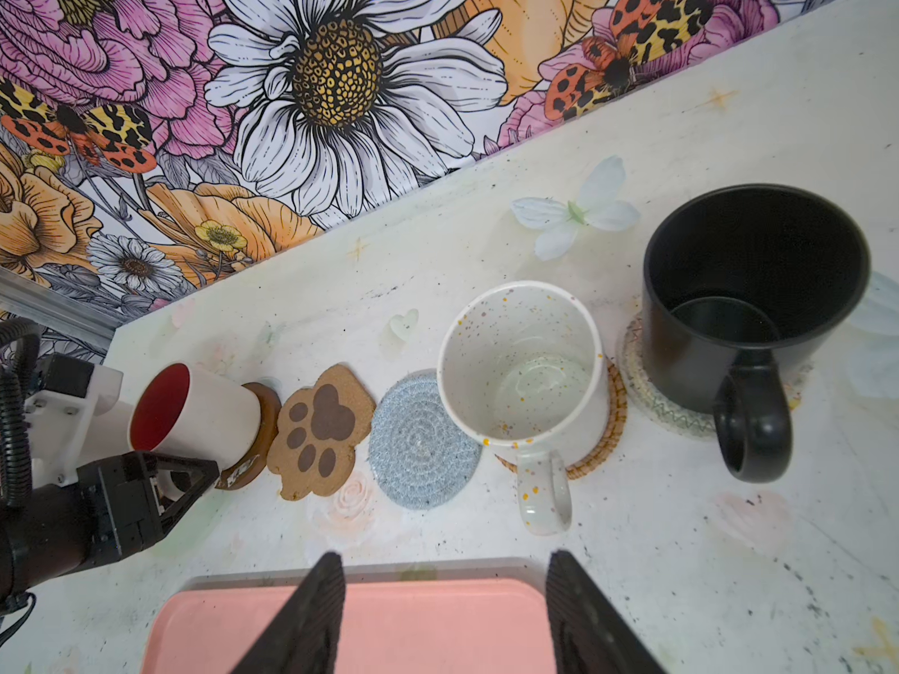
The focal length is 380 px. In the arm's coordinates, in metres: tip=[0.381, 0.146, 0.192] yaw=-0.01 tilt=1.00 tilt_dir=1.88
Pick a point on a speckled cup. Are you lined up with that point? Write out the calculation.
Speckled cup: pixel (520, 370)
Going straight down, the gripper lands at: (565, 563)
Offset right in the picture ~ -0.013 m
Offset up in the picture ~ 0.123 m
Picture right, in the arm's axes = (cos(yaw), sin(yaw)) = (cos(-0.01), sin(-0.01)) = (1.000, -0.010)
Picture up, in the arm's axes = (-sin(yaw), cos(yaw)) = (0.010, 1.000)
Move = offset right * picture right + offset up * picture up = -0.013 * (1.000, -0.010) + 0.123 * (0.010, 1.000) = (-0.012, 0.123) m
Goal = tip + move = (0.381, 0.146) + (-0.012, 0.123) = (0.369, 0.269) m
Distance to move = sqrt((-0.012)**2 + 0.123**2) = 0.124 m
Lined up (within 0.02 m)? 0.124 >= 0.02, so no
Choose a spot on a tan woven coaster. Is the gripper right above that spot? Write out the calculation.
Tan woven coaster: pixel (618, 417)
Going straight down, the gripper lands at: (565, 563)
Offset right in the picture ~ 0.048 m
Offset up in the picture ~ 0.083 m
Picture right, in the arm's axes = (cos(yaw), sin(yaw)) = (cos(-0.01), sin(-0.01)) = (1.000, -0.010)
Picture up, in the arm's axes = (-sin(yaw), cos(yaw)) = (0.010, 1.000)
Move = offset right * picture right + offset up * picture up = 0.048 * (1.000, -0.010) + 0.083 * (0.010, 1.000) = (0.049, 0.083) m
Goal = tip + move = (0.381, 0.146) + (0.049, 0.083) = (0.430, 0.229) m
Distance to move = sqrt(0.049**2 + 0.083**2) = 0.096 m
Lined up (within 0.02 m)? 0.096 >= 0.02, so no
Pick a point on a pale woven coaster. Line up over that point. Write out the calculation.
Pale woven coaster: pixel (685, 422)
Going straight down, the gripper lands at: (565, 563)
Offset right in the picture ~ 0.086 m
Offset up in the picture ~ 0.075 m
Picture right, in the arm's axes = (cos(yaw), sin(yaw)) = (cos(-0.01), sin(-0.01)) = (1.000, -0.010)
Picture up, in the arm's axes = (-sin(yaw), cos(yaw)) = (0.010, 1.000)
Move = offset right * picture right + offset up * picture up = 0.086 * (1.000, -0.010) + 0.075 * (0.010, 1.000) = (0.087, 0.074) m
Goal = tip + move = (0.381, 0.146) + (0.087, 0.074) = (0.468, 0.220) m
Distance to move = sqrt(0.087**2 + 0.074**2) = 0.114 m
Already lined up (within 0.02 m)? 0.114 >= 0.02, so no
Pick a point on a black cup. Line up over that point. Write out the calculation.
Black cup: pixel (756, 265)
Going straight down, the gripper lands at: (565, 563)
Offset right in the picture ~ 0.134 m
Offset up in the picture ~ 0.139 m
Picture right, in the arm's axes = (cos(yaw), sin(yaw)) = (cos(-0.01), sin(-0.01)) = (1.000, -0.010)
Picture up, in the arm's axes = (-sin(yaw), cos(yaw)) = (0.010, 1.000)
Move = offset right * picture right + offset up * picture up = 0.134 * (1.000, -0.010) + 0.139 * (0.010, 1.000) = (0.135, 0.138) m
Goal = tip + move = (0.381, 0.146) + (0.135, 0.138) = (0.516, 0.284) m
Distance to move = sqrt(0.135**2 + 0.138**2) = 0.193 m
Already lined up (within 0.02 m)? 0.193 >= 0.02, so no
